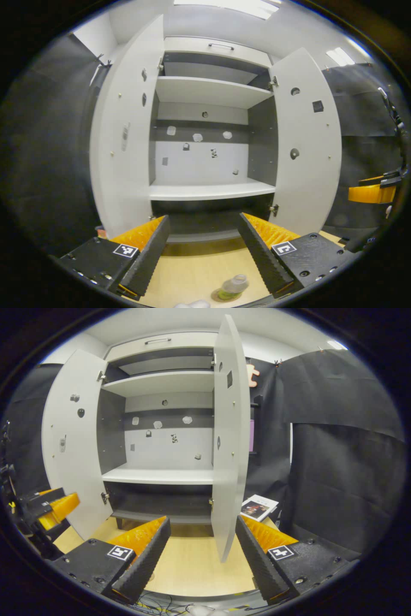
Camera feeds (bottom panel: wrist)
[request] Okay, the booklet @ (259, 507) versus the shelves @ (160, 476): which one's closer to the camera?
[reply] The shelves
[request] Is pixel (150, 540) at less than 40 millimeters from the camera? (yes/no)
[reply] No
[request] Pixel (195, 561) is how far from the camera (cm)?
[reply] 38.4 centimeters
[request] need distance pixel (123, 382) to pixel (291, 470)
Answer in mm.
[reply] 1223 millimeters
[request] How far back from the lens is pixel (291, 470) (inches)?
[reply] 36.2 inches
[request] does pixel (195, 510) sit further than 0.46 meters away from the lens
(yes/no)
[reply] Yes
